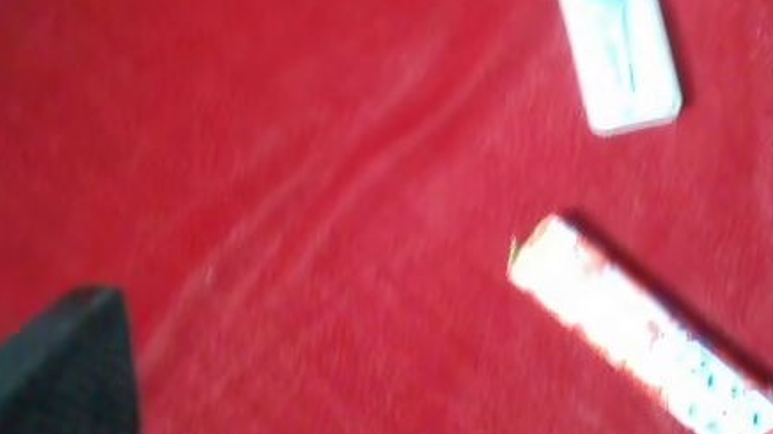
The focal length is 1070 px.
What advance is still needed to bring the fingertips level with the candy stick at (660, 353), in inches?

about 9.3 in

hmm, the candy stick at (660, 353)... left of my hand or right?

right

